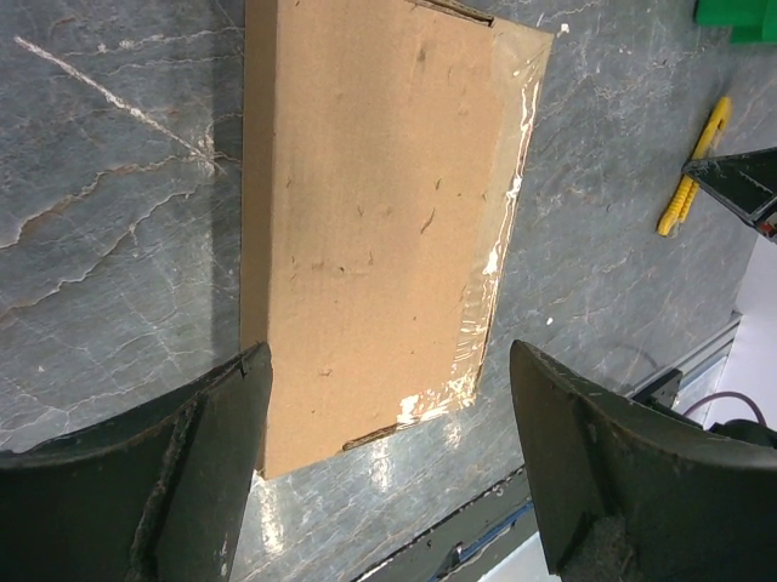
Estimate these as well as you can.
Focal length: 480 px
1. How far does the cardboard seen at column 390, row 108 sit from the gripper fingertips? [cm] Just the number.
9.2
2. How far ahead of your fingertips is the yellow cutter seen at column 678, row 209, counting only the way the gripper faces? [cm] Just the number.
25.2
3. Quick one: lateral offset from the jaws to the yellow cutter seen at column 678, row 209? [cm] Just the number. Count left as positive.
-26.0
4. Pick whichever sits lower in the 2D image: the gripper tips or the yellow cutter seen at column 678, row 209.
the gripper tips
